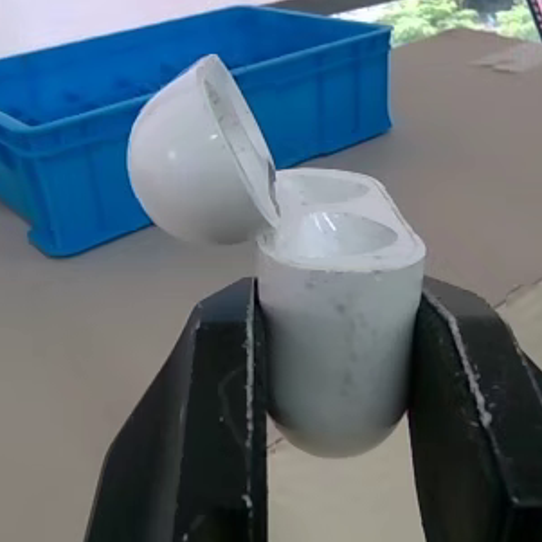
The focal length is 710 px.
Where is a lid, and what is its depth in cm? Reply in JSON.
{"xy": [200, 170], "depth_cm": 7.8}
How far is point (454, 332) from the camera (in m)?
0.077
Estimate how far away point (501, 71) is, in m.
0.683
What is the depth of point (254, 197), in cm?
8.1
